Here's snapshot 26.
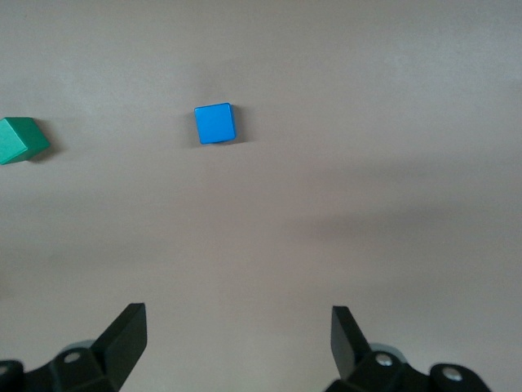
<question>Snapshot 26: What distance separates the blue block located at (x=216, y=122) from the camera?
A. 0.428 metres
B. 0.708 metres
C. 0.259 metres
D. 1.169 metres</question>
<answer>A.</answer>
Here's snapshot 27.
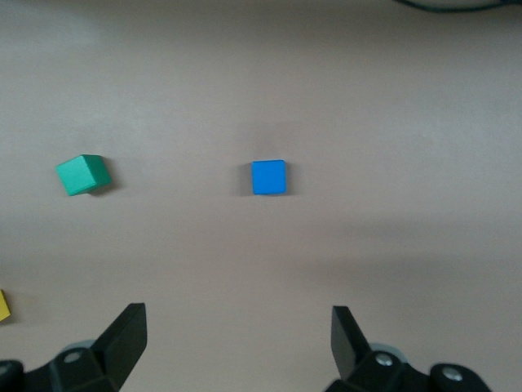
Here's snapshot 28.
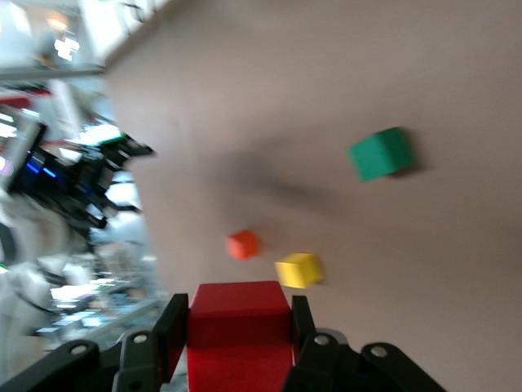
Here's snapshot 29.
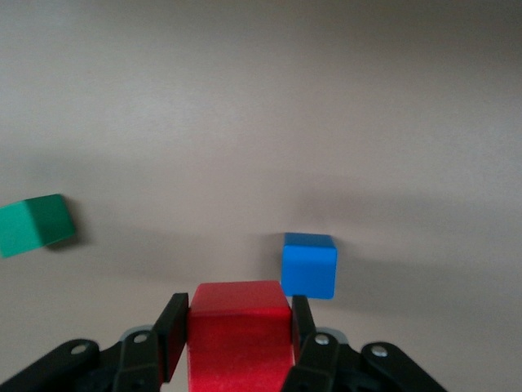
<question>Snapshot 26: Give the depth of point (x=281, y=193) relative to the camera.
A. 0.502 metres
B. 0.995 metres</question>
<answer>A.</answer>
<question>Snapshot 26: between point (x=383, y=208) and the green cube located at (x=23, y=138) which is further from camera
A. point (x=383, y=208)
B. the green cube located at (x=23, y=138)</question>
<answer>A.</answer>
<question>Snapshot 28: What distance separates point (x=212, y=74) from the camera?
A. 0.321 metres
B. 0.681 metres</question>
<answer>B.</answer>
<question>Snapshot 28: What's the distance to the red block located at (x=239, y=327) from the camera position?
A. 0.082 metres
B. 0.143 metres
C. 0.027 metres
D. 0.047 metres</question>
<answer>B.</answer>
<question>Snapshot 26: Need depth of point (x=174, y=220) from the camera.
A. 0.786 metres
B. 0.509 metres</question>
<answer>B.</answer>
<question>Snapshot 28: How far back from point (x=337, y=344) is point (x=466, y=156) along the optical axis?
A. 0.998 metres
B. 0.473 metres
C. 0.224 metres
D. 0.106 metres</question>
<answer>C.</answer>
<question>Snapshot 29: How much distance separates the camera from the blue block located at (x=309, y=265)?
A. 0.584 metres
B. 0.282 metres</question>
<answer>B.</answer>
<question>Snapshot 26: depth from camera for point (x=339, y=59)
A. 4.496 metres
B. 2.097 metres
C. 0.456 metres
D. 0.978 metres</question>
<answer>C.</answer>
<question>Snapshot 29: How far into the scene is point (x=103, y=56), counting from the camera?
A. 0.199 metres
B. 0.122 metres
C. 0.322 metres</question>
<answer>C.</answer>
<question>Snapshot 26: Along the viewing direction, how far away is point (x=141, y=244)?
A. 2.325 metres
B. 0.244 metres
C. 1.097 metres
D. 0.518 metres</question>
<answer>D.</answer>
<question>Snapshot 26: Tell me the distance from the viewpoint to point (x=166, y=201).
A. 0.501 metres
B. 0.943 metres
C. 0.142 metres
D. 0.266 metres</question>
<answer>A.</answer>
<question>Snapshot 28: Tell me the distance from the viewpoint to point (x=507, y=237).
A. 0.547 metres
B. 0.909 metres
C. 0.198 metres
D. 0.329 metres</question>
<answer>D.</answer>
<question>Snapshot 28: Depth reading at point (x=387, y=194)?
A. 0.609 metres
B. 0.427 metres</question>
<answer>B.</answer>
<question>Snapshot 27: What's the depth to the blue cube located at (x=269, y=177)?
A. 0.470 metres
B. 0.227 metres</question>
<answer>A.</answer>
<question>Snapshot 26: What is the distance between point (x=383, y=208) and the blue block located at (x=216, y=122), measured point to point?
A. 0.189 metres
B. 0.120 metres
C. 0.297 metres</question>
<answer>C.</answer>
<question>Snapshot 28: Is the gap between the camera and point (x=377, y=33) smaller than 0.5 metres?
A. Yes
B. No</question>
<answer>A.</answer>
